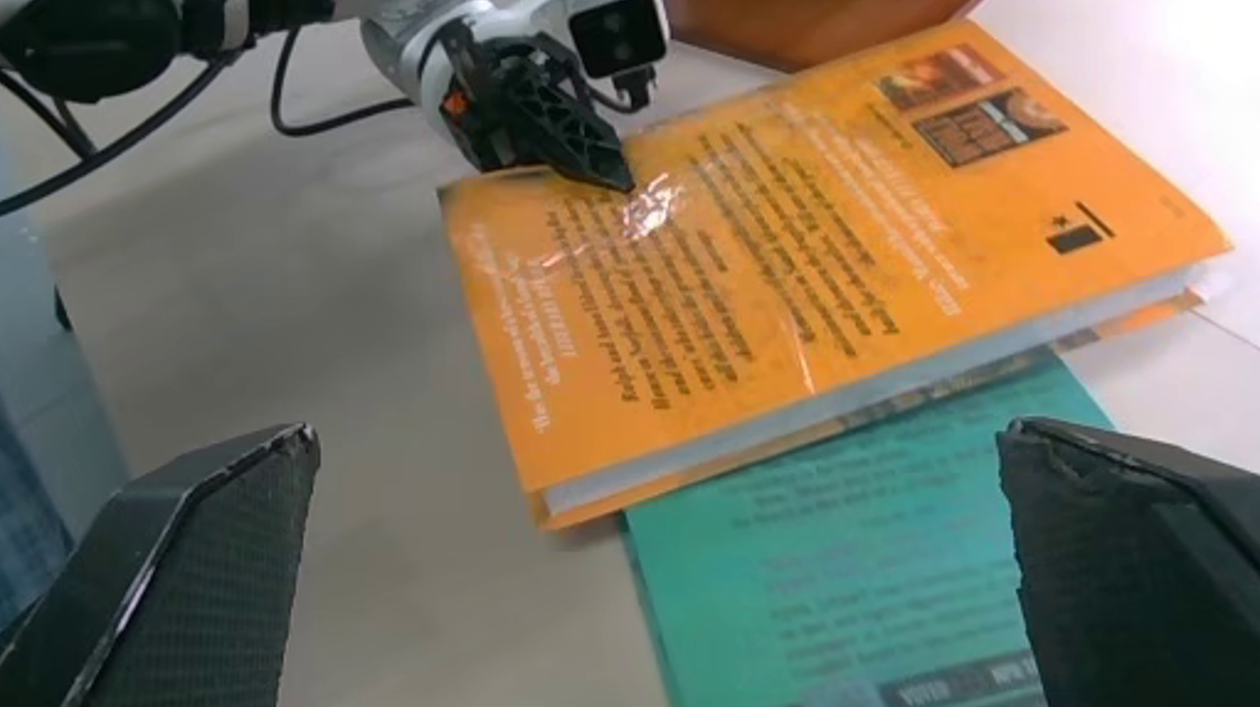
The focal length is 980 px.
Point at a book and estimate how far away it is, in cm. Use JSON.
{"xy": [844, 237], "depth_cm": 36.2}
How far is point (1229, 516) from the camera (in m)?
0.071
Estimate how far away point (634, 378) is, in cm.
32.8
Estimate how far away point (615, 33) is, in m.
0.431
